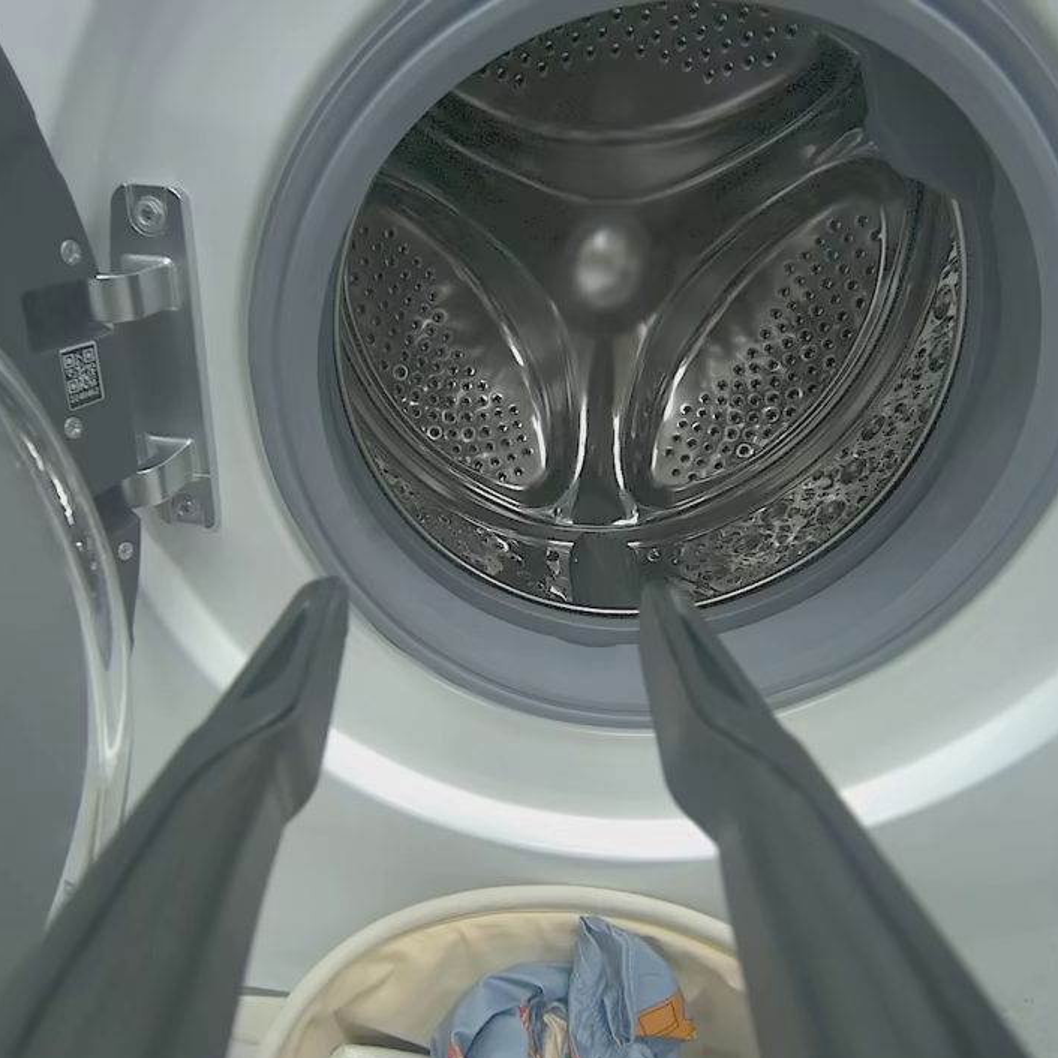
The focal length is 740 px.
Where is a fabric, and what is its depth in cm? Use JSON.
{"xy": [610, 994], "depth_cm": 39.1}
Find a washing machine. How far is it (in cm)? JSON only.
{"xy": [989, 469], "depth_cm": 29.7}
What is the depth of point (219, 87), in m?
0.238
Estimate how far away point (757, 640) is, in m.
0.373
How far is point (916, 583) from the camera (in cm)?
32.6
